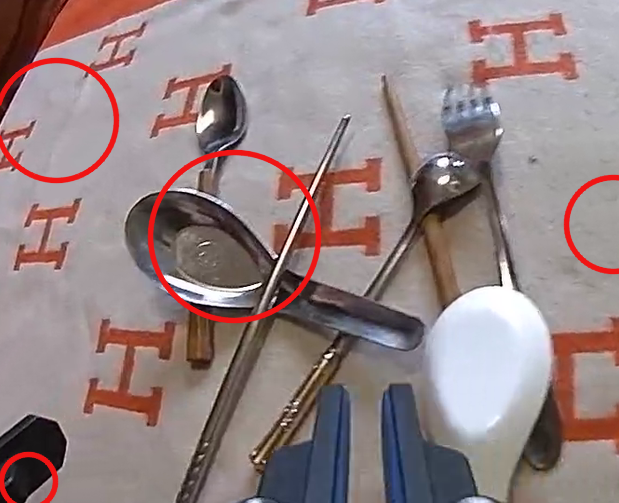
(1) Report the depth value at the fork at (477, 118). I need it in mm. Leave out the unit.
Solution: 197
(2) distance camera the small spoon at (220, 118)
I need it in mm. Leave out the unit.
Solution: 269
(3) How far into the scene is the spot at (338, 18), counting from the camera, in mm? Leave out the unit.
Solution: 283
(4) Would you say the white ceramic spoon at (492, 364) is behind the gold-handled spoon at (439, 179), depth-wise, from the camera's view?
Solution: No
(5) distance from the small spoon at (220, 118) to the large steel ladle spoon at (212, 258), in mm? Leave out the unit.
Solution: 81
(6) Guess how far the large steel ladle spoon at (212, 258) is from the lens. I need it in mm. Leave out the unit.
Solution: 224
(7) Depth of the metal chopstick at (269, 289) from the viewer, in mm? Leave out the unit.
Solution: 212
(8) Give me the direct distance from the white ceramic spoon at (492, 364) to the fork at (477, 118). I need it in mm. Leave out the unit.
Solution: 93
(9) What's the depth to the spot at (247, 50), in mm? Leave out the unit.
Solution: 301
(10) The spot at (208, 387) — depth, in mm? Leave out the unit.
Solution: 213
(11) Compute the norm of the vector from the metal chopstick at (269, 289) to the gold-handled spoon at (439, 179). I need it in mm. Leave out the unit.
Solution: 75
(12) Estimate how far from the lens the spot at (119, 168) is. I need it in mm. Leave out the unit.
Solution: 299
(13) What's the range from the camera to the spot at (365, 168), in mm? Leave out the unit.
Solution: 230
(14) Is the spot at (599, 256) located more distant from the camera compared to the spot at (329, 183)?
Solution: No
